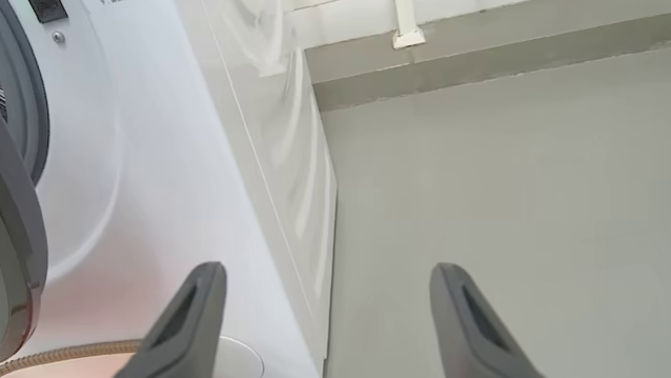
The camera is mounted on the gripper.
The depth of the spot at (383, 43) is 135.7 cm.
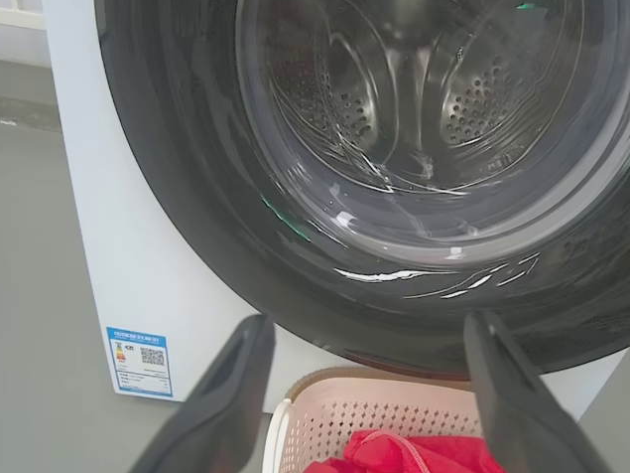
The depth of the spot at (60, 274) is 81.1 cm.
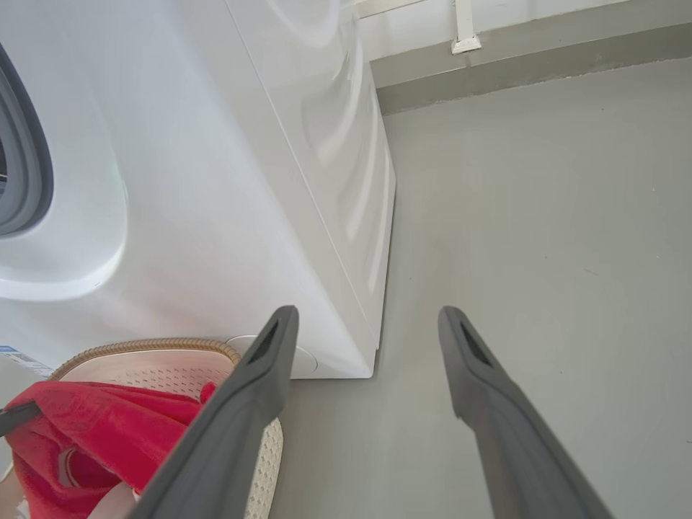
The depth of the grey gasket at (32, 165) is 28.1 cm.
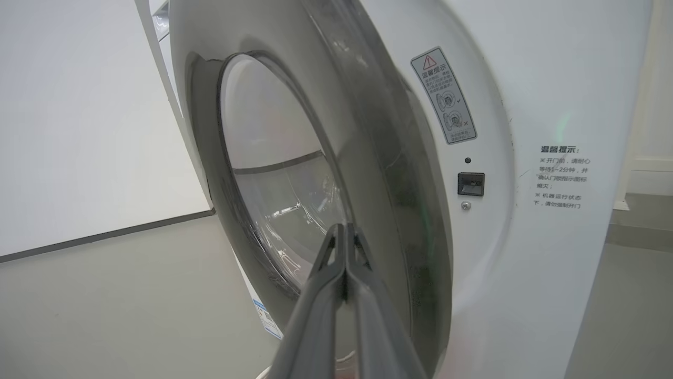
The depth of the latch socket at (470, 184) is 24.6 cm.
